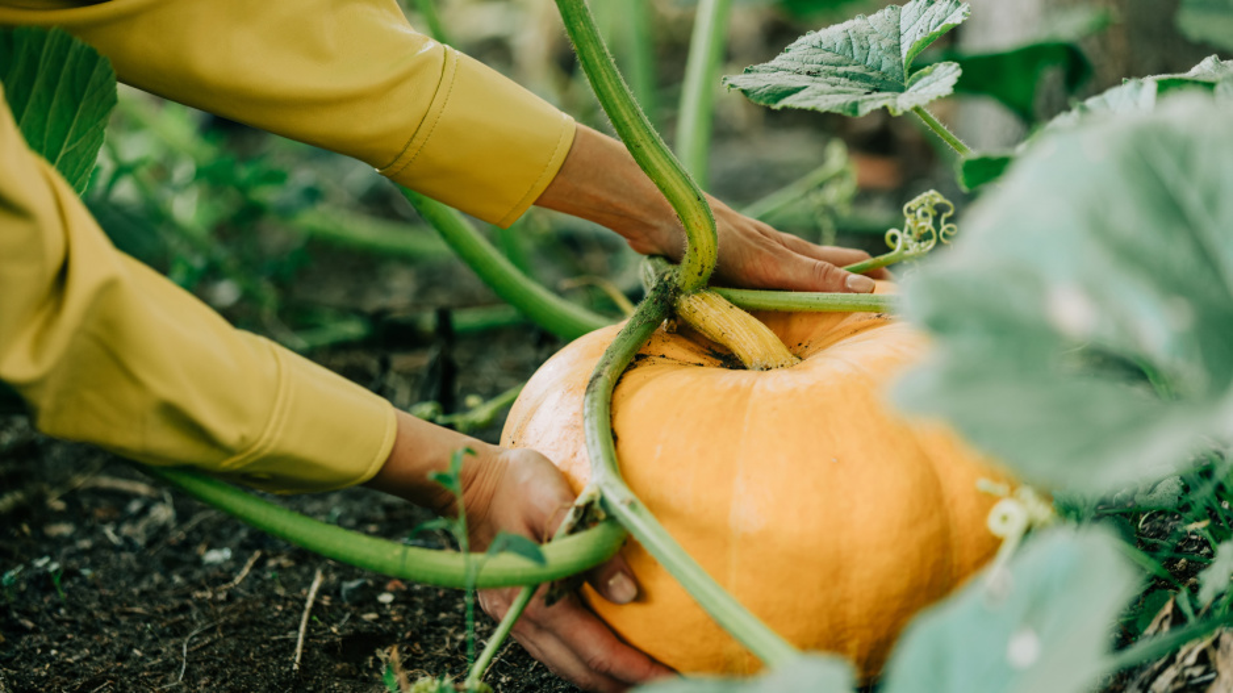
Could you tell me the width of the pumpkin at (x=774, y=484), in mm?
300 mm.
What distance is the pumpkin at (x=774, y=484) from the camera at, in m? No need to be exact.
0.89 m.
